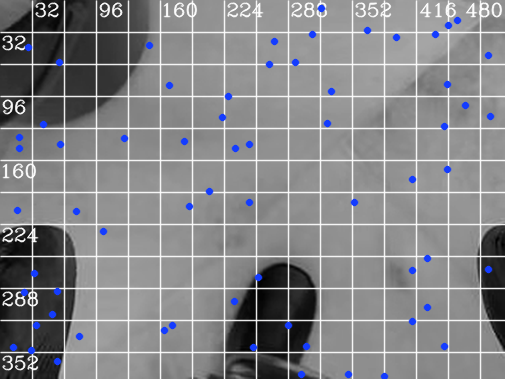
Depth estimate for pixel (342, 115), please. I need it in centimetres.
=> ~65.8 centimeters
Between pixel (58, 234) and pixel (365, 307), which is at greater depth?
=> pixel (365, 307)
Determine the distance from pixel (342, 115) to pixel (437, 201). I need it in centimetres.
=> ~12.4 centimeters
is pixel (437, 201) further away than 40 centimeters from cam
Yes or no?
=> yes
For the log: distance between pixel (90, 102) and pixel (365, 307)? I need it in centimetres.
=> ~34.0 centimeters
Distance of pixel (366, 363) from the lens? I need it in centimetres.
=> ~62.7 centimeters
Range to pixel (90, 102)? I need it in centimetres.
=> ~64.4 centimeters
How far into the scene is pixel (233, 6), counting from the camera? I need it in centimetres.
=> ~66.8 centimeters
